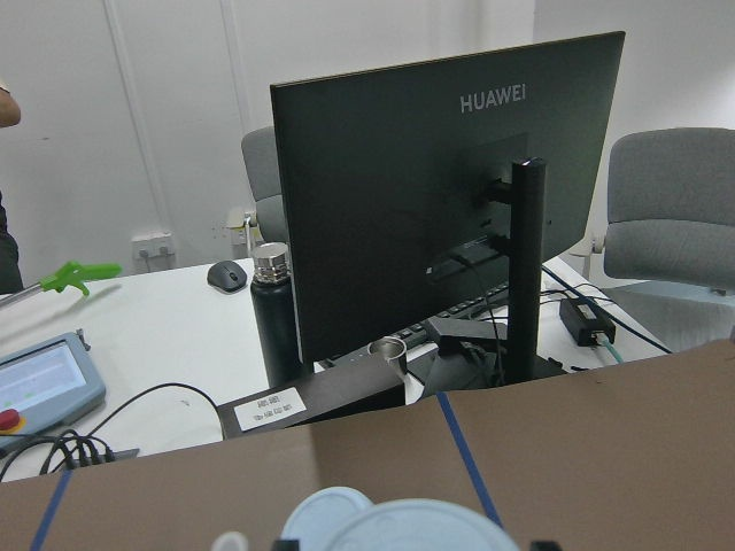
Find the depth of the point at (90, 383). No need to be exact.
About 79 cm
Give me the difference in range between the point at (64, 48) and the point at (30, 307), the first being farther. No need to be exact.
About 91 cm
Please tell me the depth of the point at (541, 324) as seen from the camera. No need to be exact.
About 89 cm
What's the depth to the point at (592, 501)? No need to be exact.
About 47 cm
